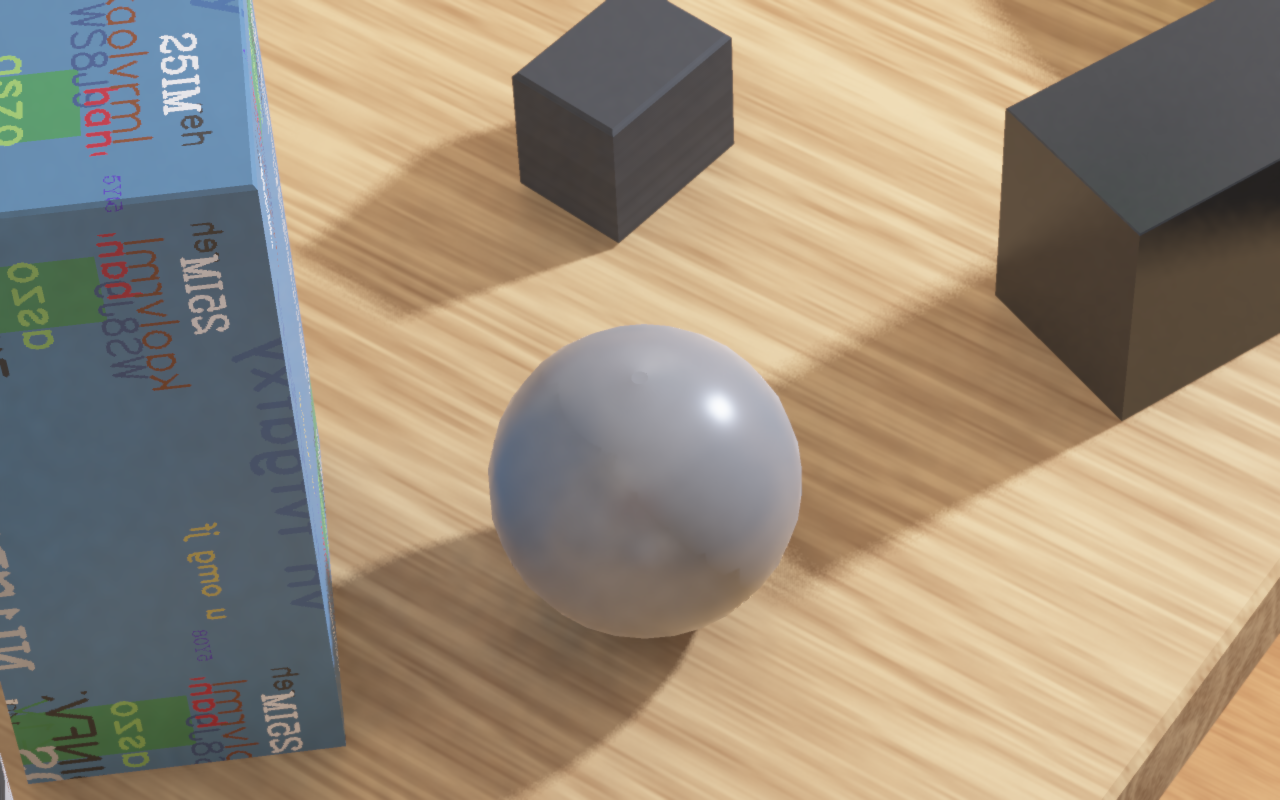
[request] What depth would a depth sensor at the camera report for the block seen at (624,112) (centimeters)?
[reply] 87.2 cm.
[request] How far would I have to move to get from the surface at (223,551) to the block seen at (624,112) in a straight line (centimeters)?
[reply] I'd say 17.4 cm.
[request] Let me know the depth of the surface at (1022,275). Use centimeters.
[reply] Close to 86.5 cm.
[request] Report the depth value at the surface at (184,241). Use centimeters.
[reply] I'd say 68.2 cm.
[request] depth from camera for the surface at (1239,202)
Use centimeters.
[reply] Estimated at 82.4 cm.
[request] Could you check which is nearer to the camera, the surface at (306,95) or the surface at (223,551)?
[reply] The closer one is the surface at (223,551).
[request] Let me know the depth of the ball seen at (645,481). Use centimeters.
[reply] About 77.3 cm from the camera.
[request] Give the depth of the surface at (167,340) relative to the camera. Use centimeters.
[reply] Around 70.1 cm.
